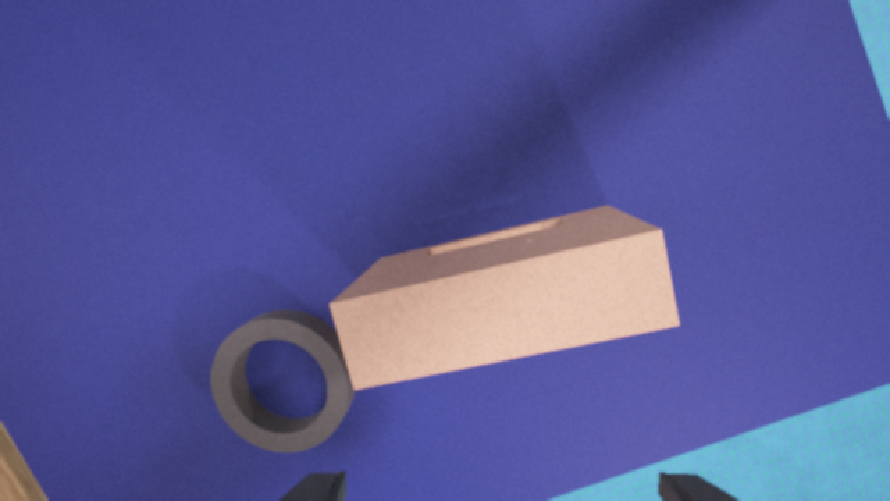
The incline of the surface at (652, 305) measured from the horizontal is 0 deg.
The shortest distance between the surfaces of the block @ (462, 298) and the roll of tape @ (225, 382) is 2 inches.
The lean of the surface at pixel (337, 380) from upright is 90 deg.
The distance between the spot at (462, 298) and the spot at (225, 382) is 9 inches.
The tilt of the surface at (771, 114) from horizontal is 0 deg.
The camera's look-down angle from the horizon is 78 deg.
